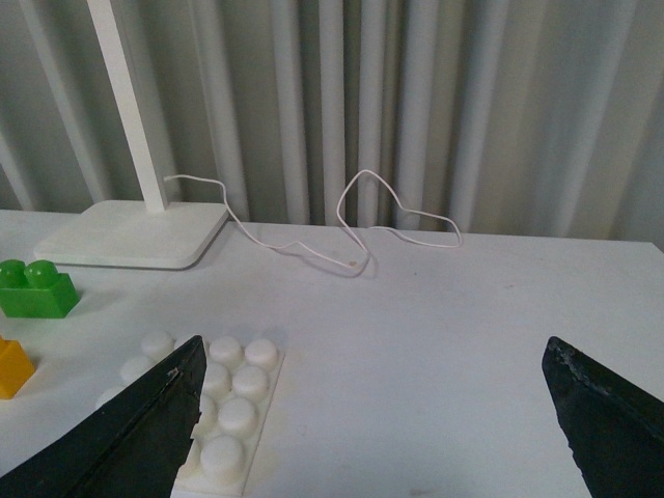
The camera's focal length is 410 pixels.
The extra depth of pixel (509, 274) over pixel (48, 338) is 8.3 centimetres.
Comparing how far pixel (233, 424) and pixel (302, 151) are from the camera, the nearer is pixel (233, 424).
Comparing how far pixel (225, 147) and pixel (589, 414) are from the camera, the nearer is pixel (589, 414).
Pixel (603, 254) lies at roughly 52.1 centimetres from the camera.
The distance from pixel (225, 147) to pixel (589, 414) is 57.8 centimetres.
